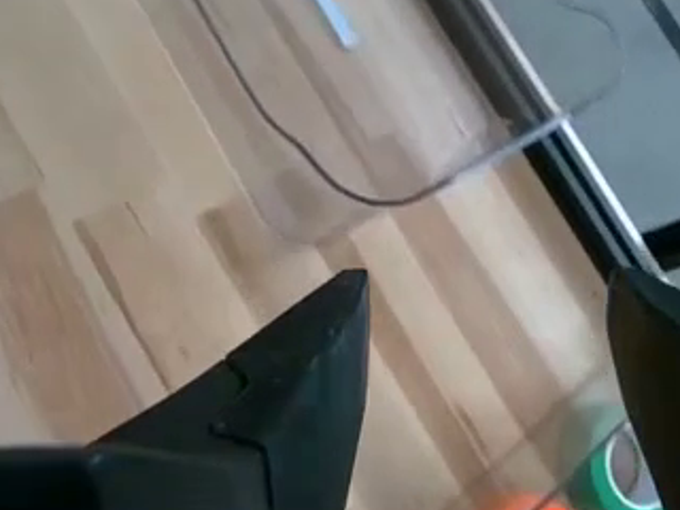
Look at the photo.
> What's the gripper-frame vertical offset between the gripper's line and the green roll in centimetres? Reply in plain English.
The up/down offset of the green roll from the tool axis, in the end effector's frame, is 20.9 cm down.
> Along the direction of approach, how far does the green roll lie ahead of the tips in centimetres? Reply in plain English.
Along the tool axis, the green roll sits beyond the tool tip by 16.2 cm.
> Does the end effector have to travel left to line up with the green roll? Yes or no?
No.
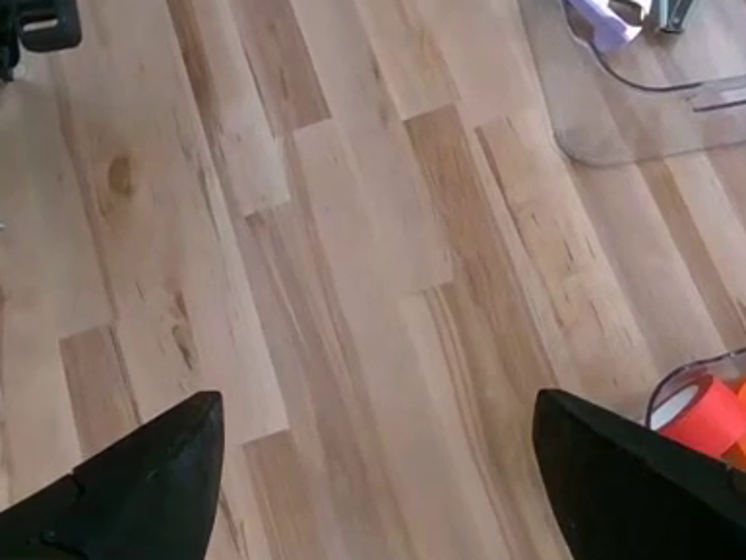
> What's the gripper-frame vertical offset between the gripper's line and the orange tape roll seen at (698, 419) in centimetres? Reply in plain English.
The up/down offset of the orange tape roll seen at (698, 419) from the tool axis, in the end effector's frame, is 10.7 cm down.
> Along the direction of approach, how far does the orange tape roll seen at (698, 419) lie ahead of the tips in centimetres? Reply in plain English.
Along the tool axis, the orange tape roll seen at (698, 419) sits beyond the tool tip by 17.7 cm.
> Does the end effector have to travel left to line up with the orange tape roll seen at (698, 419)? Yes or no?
No.
